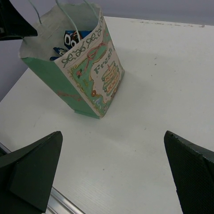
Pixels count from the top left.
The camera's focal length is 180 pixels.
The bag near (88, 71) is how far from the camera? 42.0 centimeters.
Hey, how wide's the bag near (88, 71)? 29.0 centimeters.
